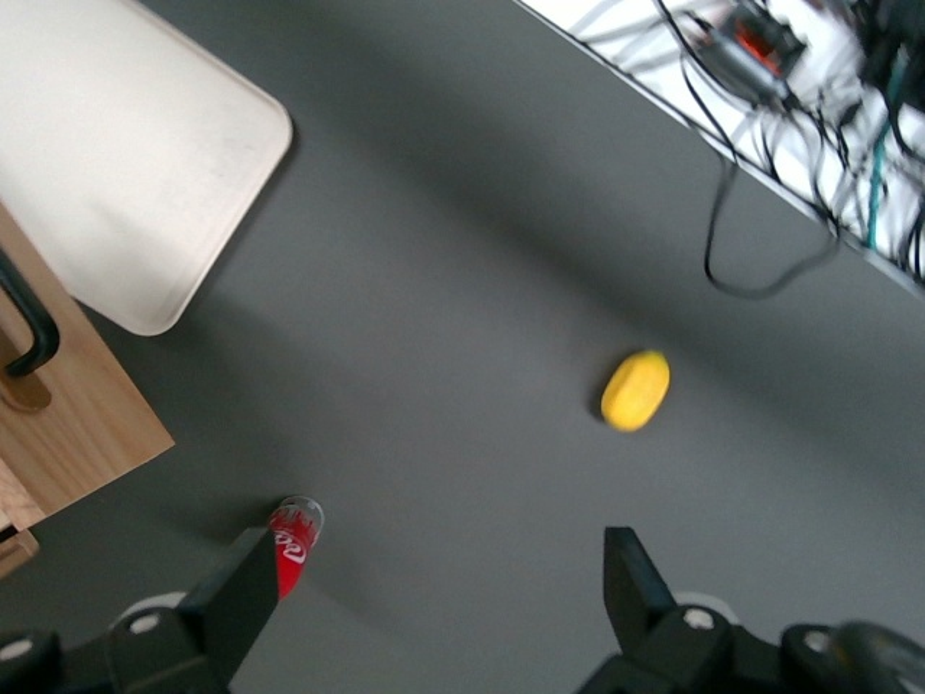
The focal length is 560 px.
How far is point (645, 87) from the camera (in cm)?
56.6
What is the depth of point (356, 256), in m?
0.57
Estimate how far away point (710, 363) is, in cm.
61.0
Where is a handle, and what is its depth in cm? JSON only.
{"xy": [46, 339], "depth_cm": 29.8}
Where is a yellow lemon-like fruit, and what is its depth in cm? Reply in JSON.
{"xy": [633, 393], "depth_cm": 55.8}
